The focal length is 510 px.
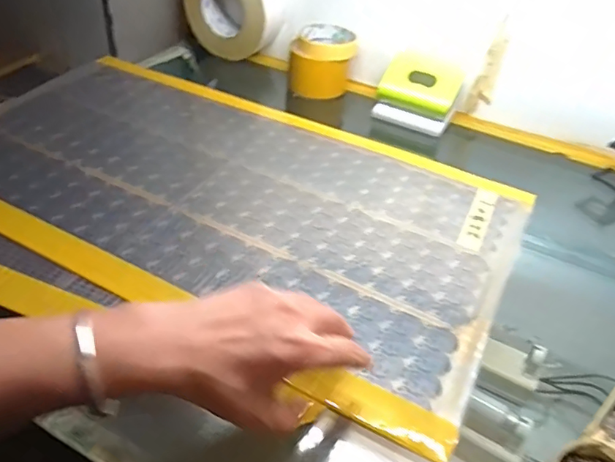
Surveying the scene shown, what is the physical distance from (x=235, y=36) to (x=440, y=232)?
487mm

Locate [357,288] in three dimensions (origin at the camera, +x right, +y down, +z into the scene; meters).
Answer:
(0.045, 0.053, 0.459)

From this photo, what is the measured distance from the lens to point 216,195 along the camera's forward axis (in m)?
0.55

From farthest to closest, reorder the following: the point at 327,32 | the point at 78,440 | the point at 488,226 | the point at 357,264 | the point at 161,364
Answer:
the point at 327,32 > the point at 488,226 > the point at 357,264 > the point at 78,440 > the point at 161,364

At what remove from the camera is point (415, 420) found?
14.33 inches

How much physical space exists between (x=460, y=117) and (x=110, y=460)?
2.077ft

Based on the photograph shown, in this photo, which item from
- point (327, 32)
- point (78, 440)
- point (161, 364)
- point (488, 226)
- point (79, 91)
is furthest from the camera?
point (327, 32)

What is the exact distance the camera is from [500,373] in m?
0.58

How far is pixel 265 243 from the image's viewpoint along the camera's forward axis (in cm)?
49.0

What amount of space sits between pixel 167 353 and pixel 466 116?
2.019 ft

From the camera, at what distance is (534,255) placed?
0.81m

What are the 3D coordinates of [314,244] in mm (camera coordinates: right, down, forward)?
(6, 15, 498)

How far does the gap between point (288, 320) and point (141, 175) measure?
1.106 feet

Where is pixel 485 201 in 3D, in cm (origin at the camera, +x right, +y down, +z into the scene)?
(19.6, -3.1, 58.1)

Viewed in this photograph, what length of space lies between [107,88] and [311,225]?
389mm

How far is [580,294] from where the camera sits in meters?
0.80

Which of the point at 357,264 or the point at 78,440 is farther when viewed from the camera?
the point at 357,264

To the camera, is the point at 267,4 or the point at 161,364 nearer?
the point at 161,364

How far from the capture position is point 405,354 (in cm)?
40.6

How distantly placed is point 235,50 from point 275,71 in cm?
7.8

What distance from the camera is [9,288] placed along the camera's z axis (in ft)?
1.39

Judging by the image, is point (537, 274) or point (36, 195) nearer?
point (36, 195)

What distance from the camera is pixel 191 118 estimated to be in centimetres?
66.5
